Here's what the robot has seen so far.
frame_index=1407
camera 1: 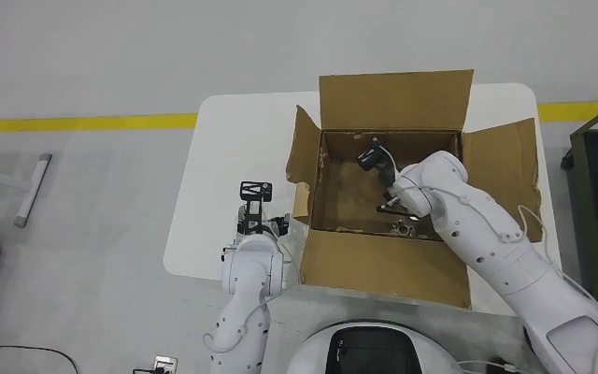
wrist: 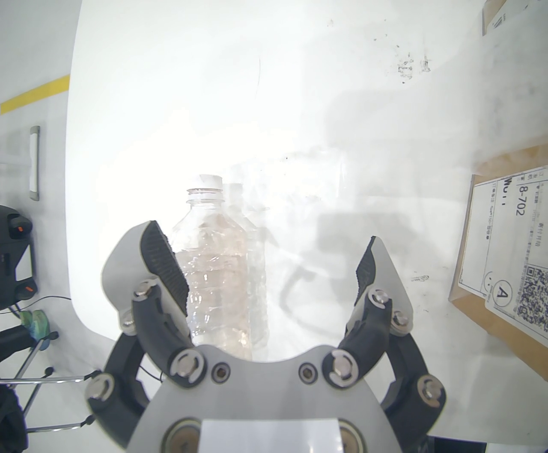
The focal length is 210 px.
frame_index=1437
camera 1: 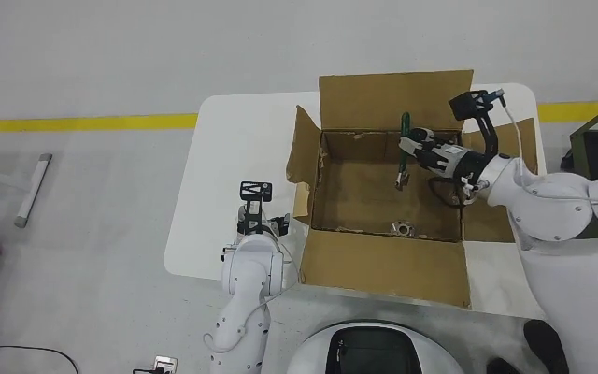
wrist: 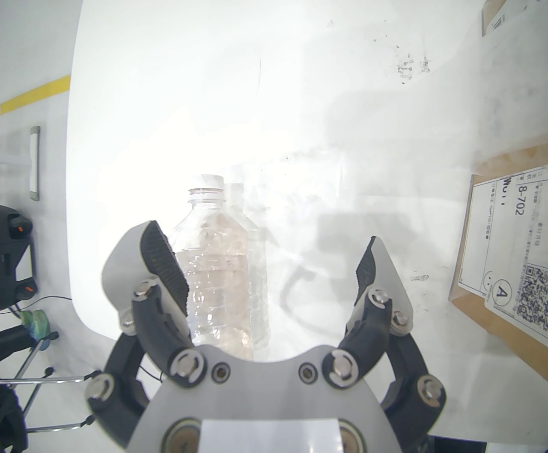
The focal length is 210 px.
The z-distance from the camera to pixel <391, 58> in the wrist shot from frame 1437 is 0.152 meters.
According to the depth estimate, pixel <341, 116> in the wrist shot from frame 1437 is 0.168 meters from the camera.
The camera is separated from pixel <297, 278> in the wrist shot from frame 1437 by 0.192 meters.
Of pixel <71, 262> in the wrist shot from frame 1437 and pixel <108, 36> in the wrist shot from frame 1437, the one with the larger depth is pixel <71, 262> in the wrist shot from frame 1437.
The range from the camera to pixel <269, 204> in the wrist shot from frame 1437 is 0.192 meters.
